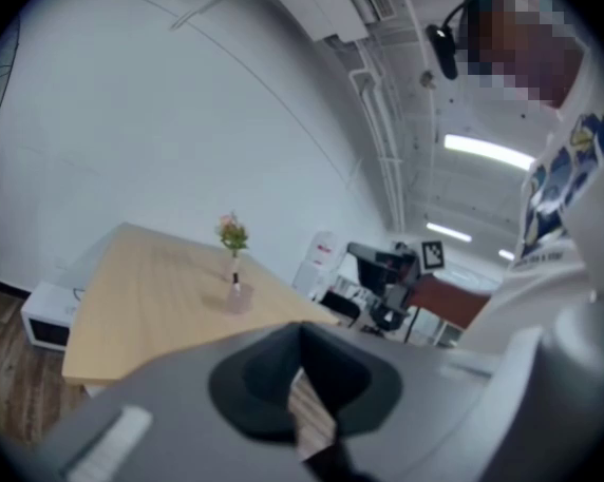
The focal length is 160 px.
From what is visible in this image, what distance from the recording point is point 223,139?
0.961 meters

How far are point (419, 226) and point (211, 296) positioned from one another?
20.953ft

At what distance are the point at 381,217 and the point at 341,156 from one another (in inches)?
118.35

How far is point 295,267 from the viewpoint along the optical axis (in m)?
2.086

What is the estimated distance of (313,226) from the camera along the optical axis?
2.081 metres

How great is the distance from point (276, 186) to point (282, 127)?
1.832ft

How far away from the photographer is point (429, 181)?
3.478 m

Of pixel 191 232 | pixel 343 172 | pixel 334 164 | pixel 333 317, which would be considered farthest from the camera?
pixel 343 172

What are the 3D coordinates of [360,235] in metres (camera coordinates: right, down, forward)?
(1.327, -0.122, 3.492)

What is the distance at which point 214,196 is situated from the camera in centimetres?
106.5

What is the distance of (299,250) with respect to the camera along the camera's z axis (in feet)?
6.665

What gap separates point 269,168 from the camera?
4.383 feet

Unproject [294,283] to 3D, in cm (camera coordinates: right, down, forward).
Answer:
(-10.7, 58.0, 213.3)

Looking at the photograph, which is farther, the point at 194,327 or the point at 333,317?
the point at 333,317

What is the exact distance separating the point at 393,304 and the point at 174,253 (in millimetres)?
923

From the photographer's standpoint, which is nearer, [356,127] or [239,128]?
[239,128]

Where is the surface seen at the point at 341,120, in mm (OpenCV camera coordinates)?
(543, -1635, 1838)

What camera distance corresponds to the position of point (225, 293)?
0.585 m

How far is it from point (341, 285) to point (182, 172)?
11.173 feet

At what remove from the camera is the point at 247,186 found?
4.057ft

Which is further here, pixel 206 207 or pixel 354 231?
pixel 354 231

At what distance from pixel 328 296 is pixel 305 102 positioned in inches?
75.11

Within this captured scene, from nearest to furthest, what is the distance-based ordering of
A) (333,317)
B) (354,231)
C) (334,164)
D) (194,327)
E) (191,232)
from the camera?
(194,327) → (333,317) → (191,232) → (334,164) → (354,231)
